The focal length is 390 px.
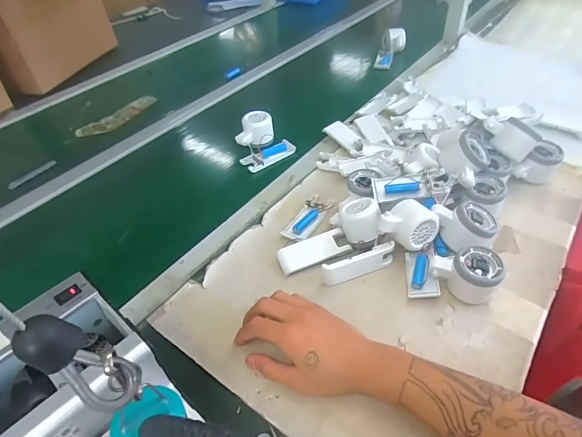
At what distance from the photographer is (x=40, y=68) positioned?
0.982 metres

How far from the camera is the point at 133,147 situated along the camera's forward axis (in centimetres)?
89.1

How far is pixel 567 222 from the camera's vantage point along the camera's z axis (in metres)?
0.579

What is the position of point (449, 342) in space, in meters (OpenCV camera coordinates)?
(0.186, 0.146, 0.453)

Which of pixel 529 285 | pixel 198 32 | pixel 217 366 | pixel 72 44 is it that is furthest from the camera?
pixel 198 32

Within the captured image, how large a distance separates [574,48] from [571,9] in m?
0.279

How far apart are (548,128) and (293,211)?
1.751 feet

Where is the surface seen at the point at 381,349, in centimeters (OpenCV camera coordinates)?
(9.5, 13.7, 40.5)

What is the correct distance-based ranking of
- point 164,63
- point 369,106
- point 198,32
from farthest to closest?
point 198,32 → point 164,63 → point 369,106

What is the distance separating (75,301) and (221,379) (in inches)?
7.09

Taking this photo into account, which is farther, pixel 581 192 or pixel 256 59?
pixel 256 59

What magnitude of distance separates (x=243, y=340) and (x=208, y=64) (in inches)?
42.58

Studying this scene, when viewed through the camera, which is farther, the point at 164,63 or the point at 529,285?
the point at 164,63

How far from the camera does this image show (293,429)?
15.65 inches

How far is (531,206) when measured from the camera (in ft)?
1.981

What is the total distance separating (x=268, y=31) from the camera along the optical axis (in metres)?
1.500

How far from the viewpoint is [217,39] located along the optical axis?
4.619 feet

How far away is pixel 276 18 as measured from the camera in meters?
1.484

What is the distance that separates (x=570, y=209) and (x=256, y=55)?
1.199 meters

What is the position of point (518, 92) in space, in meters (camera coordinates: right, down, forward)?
(0.522, -0.288, 0.887)

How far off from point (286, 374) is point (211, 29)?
1.348 metres

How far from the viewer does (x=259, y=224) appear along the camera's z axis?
608 mm

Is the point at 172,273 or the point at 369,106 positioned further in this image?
the point at 369,106
